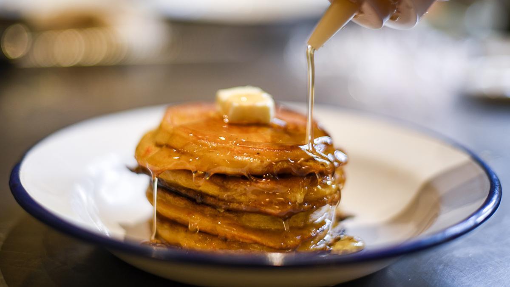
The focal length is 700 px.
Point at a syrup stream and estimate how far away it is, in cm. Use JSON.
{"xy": [310, 98], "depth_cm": 37.9}
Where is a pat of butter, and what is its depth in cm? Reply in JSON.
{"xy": [245, 105], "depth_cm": 38.2}
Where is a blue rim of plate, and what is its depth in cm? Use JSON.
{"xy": [262, 257], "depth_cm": 28.7}
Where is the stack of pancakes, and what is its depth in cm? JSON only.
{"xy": [241, 181], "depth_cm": 34.7}
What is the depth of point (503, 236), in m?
0.394
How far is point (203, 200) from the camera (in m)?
0.354
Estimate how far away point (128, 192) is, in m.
0.434
